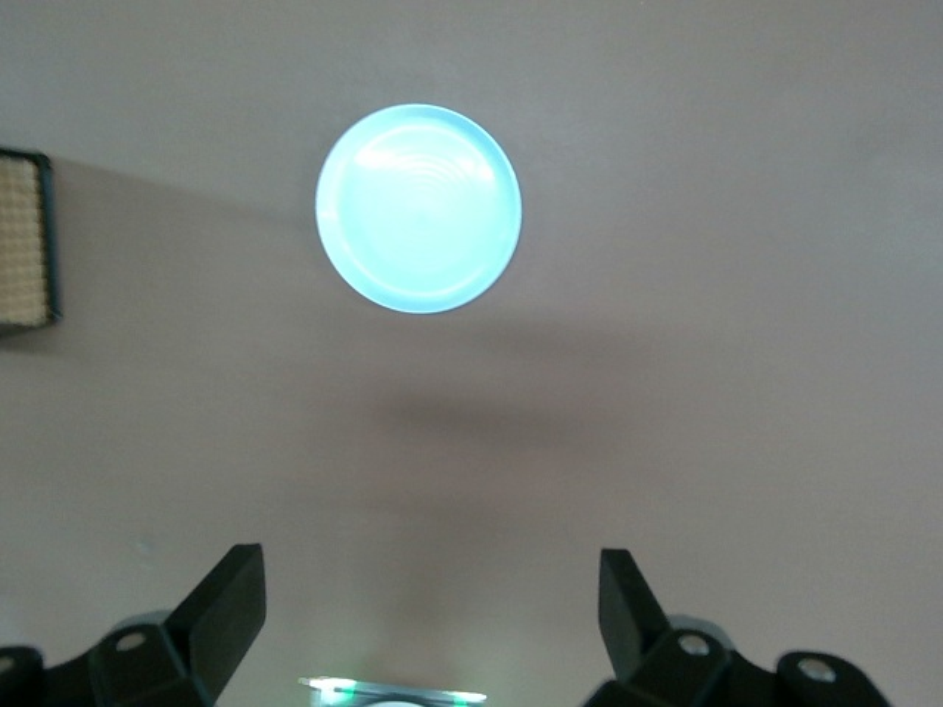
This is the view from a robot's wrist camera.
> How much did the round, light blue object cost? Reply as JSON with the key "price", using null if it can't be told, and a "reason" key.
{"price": null, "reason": "The photo can't show what the object cost."}
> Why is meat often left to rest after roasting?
Resting helps the meat keep more of its juices when it is cut.
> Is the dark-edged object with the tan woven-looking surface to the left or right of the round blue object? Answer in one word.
Left
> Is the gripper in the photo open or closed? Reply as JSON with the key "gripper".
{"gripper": "open"}
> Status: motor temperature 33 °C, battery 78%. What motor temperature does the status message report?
The status message reports a motor temperature of 33 °C.
> Teleop here, how wide is the plate seen at (419, 206) so I can set the jaws? Tell me briefly.
The plate seen at (419, 206) is approximately 18.8 centimetres in width.
> If I'm looking through this camera, how far away is the plate seen at (419, 206)? Tell me briefly.
The plate seen at (419, 206) sits 52.9 centimetres from the camera.
